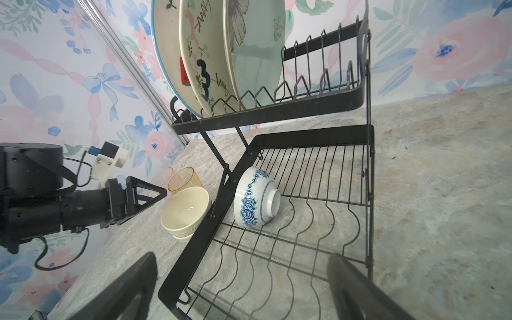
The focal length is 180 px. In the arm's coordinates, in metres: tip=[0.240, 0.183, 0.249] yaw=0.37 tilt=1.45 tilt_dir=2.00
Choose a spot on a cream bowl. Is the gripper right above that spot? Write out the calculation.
Cream bowl: pixel (185, 209)
Where the gripper would land: below the image
Offset right in the image ≈ -0.236 m
Offset up in the image ≈ 0.262 m
Image right, in the arm's axes = (cos(yaw), sin(yaw)) = (cos(0.37), sin(0.37)) = (0.932, 0.362)
Image up, in the arm's axes = (-sin(yaw), cos(yaw)) = (-0.362, 0.932)
Move = offset right × image right + offset up × image up = -0.236 × (0.932, 0.362) + 0.262 × (-0.362, 0.932) = (-0.315, 0.159) m
Goal = tip + move = (0.240, 0.183) + (-0.315, 0.159) = (-0.075, 0.342) m
Length of the move = √((-0.315)² + 0.159²) = 0.353 m
Lined up (within 0.02 m)? 0.353 ≥ 0.02, so no
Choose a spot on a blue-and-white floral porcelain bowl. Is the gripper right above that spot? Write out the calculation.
Blue-and-white floral porcelain bowl: pixel (256, 195)
Where the gripper would land: below the image
Offset right in the image ≈ -0.028 m
Offset up in the image ≈ 0.174 m
Image right, in the arm's axes = (cos(yaw), sin(yaw)) = (cos(0.37), sin(0.37)) = (0.932, 0.362)
Image up, in the arm's axes = (-sin(yaw), cos(yaw)) = (-0.362, 0.932)
Move = offset right × image right + offset up × image up = -0.028 × (0.932, 0.362) + 0.174 × (-0.362, 0.932) = (-0.089, 0.152) m
Goal = tip + move = (0.240, 0.183) + (-0.089, 0.152) = (0.151, 0.335) m
Length of the move = √((-0.089)² + 0.152²) = 0.176 m
Lined up (within 0.02 m)? 0.176 ≥ 0.02, so no
